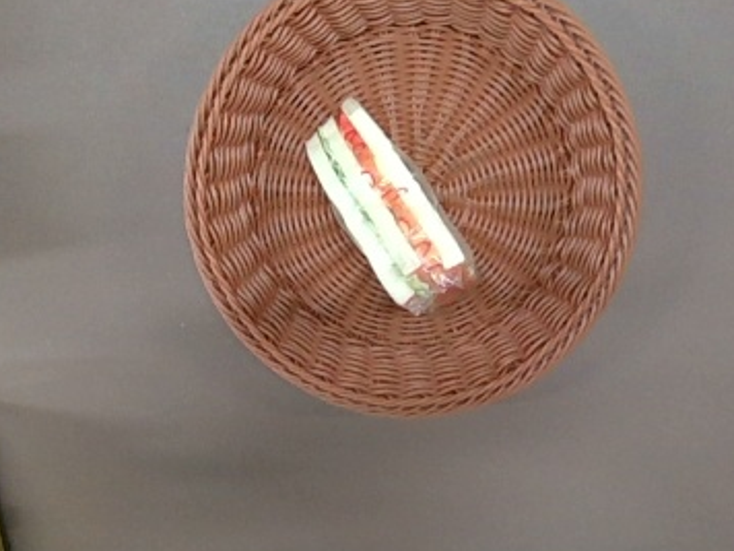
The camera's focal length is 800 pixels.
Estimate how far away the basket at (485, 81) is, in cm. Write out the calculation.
Actual size ≈ 29.0 cm
Edges: (249, 347), (576, 20)
Size in pixels = √((576 − 249)² + (347 − 20)²) = 462 px
Distance = focal length × actual size / size in pixels = 800 × 29.0 / 462 = 50.2 cm
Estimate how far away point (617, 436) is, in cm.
62.0
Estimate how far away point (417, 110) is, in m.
0.531
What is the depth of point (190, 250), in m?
0.578
